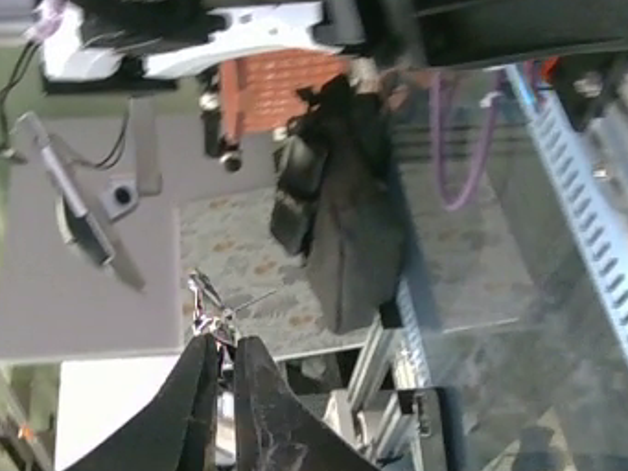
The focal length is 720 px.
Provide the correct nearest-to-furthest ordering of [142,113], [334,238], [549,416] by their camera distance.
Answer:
[549,416]
[334,238]
[142,113]

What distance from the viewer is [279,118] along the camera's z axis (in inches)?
42.27

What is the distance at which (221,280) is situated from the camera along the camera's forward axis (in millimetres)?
2476

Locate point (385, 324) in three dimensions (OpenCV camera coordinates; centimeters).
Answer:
(8.2, 10.5, 86.5)

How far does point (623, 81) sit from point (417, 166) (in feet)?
1.220

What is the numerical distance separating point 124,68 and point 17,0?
28.8 cm

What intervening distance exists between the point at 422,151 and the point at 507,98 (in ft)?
0.691

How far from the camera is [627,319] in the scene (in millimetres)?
425

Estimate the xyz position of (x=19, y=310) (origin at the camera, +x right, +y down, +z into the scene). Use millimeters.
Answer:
(-1041, 263, 2443)

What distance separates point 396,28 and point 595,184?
23.2 cm

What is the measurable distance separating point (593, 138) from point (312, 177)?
0.458 meters

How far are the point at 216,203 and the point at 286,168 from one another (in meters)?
1.779

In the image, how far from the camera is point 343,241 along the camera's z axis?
0.808 metres

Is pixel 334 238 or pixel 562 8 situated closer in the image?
pixel 562 8

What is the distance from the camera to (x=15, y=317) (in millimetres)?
2424

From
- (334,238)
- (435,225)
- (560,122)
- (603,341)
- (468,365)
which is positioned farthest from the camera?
(334,238)

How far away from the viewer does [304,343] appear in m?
2.322

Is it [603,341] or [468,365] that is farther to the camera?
[468,365]

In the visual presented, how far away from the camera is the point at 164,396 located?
98 mm

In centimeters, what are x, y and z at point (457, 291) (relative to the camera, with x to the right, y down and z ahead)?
(13.1, 5.2, 68.5)

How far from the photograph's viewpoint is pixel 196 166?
2779 millimetres

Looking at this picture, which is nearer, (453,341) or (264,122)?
(453,341)

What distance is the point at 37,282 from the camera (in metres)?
2.504
